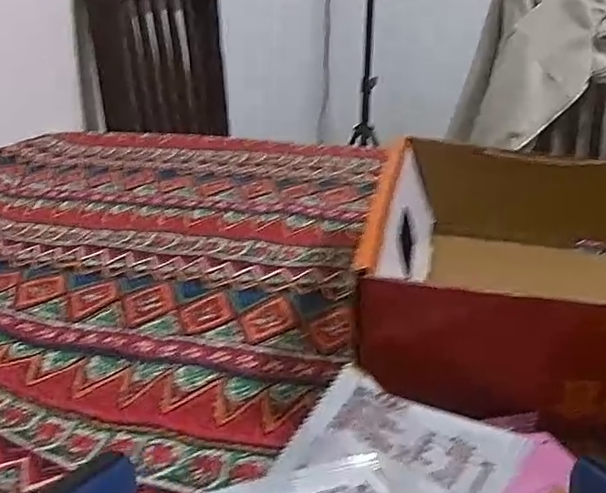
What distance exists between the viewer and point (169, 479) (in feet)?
0.829

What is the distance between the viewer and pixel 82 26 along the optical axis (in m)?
0.812

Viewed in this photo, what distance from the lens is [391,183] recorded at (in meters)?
0.367

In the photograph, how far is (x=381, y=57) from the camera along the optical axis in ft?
5.873

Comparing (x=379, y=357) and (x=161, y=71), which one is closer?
(x=379, y=357)

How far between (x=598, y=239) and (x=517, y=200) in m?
0.067

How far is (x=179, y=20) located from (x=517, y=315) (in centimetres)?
92.2

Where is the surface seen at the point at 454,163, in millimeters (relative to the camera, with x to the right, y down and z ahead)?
(104, -58, 461)

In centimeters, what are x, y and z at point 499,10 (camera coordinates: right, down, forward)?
(36.9, -45.8, 122.1)

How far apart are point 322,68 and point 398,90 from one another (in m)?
0.217

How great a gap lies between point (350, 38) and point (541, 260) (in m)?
1.433

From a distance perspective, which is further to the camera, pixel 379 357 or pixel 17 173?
pixel 17 173

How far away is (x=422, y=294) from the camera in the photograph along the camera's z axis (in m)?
0.258

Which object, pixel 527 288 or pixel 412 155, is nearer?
pixel 527 288

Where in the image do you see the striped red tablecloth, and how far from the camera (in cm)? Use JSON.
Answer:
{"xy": [142, 267], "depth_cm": 43.0}

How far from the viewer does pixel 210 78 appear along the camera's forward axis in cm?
114.2

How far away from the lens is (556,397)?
26.4cm

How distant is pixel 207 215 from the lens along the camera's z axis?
0.511 meters
